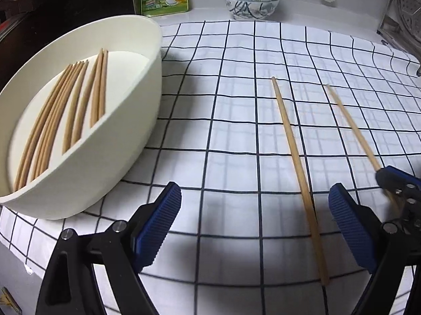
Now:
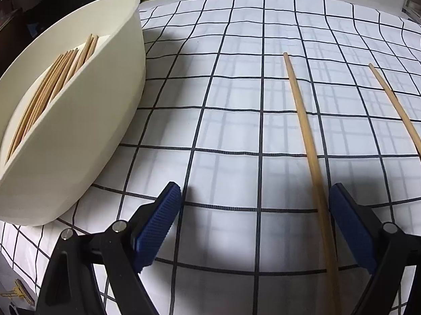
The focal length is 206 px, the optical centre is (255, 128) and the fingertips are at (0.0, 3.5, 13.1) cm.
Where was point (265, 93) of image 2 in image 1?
[258, 110]
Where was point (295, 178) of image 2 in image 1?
[283, 170]
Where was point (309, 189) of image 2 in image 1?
[293, 178]
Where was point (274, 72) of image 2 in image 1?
[264, 92]
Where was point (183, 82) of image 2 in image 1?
[192, 98]
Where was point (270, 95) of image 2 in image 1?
[262, 111]
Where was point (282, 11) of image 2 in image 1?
[270, 38]
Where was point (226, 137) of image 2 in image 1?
[231, 142]
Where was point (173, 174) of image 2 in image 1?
[194, 169]
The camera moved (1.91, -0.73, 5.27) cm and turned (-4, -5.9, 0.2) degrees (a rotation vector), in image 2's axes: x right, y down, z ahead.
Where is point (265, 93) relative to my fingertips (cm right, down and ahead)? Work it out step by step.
In image 1: (258, 110)
Lens distortion: too large to triangulate
Depth by eye: about 17.7 cm
Right of the camera = (x - centre x) * depth / focal length = (265 - 255) * 17.7 / 206 = 0.9 cm
Down from the camera = (y - centre y) * depth / focal length = (93 - 128) * 17.7 / 206 = -3.0 cm
Offset = (right, down, depth) - fingertips = (0.9, -3.0, 17.7) - (0.0, 3.5, 13.1) = (0.9, -6.5, 4.6) cm
If I closed now, would that point be between the fingertips? no
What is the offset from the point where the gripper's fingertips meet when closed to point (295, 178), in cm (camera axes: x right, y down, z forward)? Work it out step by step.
In image 1: (283, 170)
Lens distortion: small
Without the rotation = (283, 170) rotated by (4, 5.9, -0.2) degrees = (305, 156)
Parallax in y = 156 - 178 = -22 px
Pixels from centre = 156 - 128 = 28 px
Depth = (focal length * move down - pixels from centre * move ahead) / parallax = (206 * (-0.73) - 28 * 5.27) / (-22) = (-150.38 - 147.56) / (-22) = -297.94 / (-22) = 13.5 cm
Right of the camera = (x - centre x) * depth / focal length = (295 - 255) * 13.5 / 206 = 2.6 cm
Down from the camera = (y - centre y) * depth / focal length = (178 - 128) * 13.5 / 206 = 3.3 cm
Offset = (right, down, depth) - fingertips = (2.6, 3.3, 13.5) - (0.0, 3.5, 13.1) = (2.6, -0.2, 0.4) cm
If I closed now, would that point be between the fingertips? maybe
